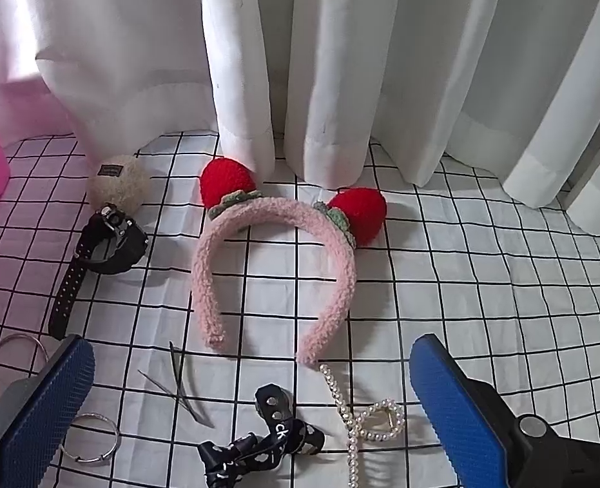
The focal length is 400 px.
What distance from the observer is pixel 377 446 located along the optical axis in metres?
0.291

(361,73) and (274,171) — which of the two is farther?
(274,171)

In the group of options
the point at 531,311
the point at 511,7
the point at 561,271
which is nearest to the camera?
the point at 511,7

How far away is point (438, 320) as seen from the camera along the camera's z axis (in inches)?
14.24

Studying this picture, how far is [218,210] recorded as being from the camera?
36.9 centimetres

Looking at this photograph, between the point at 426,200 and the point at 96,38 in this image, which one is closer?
the point at 96,38

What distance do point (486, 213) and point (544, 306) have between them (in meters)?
0.133

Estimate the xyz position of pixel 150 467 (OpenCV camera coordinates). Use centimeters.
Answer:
(-11.2, 17.6, 25.7)

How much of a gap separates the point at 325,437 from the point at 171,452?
0.396ft

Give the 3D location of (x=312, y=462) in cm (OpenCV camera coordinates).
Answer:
(1.4, 17.2, 27.9)

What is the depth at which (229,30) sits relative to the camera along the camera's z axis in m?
0.277

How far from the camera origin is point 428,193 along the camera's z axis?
452 millimetres

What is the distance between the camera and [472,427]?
0.076m

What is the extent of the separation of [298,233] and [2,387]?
0.329 m

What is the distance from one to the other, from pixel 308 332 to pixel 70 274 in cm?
22.8

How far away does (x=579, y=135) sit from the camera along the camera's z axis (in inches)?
14.08

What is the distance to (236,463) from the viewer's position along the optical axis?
0.250 meters

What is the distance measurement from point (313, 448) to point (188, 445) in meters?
0.098

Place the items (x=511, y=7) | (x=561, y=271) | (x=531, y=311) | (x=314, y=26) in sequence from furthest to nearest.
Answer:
(x=561, y=271), (x=531, y=311), (x=511, y=7), (x=314, y=26)

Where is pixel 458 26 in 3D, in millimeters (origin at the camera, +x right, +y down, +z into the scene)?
(146, -189, 293)

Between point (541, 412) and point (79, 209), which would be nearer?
point (541, 412)

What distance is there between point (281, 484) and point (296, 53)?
1.181ft

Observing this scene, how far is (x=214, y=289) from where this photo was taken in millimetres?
355
